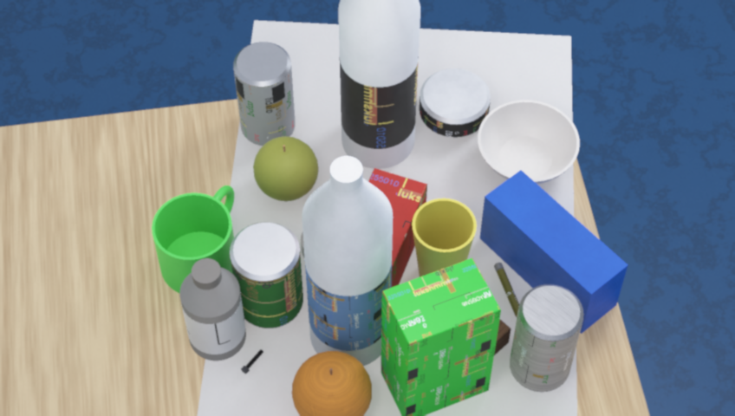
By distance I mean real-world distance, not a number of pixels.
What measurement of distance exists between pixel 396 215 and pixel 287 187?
13.9 cm

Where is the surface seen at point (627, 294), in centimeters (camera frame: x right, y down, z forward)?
(47.6, 15.8, 264.7)

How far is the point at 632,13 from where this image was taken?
302.6 centimetres

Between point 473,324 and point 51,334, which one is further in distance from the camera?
point 51,334

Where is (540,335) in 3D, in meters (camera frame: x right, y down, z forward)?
(0.174, 0.129, 1.451)

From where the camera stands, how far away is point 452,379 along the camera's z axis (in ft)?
4.878

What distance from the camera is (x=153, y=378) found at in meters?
1.559

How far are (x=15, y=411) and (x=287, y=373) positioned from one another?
0.292 m

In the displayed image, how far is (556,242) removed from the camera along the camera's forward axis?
1553 mm

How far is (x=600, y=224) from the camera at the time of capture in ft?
8.965

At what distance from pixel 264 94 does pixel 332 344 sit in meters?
0.308

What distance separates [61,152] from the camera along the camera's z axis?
1.727m

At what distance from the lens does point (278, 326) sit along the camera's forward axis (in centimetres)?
158.6

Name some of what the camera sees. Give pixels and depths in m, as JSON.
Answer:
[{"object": "can", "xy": [268, 274], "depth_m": 1.502}, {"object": "box", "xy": [439, 339], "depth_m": 1.400}]

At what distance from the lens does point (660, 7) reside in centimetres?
303.6

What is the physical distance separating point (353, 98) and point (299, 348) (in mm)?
286

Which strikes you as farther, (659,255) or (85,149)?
(659,255)

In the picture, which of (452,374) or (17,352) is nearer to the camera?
(452,374)
